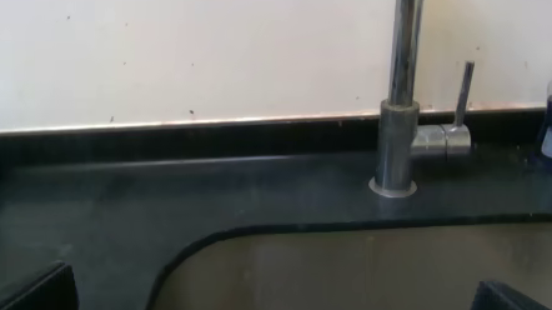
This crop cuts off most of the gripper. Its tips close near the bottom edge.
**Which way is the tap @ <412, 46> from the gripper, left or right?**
right

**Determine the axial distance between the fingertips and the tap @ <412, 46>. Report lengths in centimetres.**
29.6

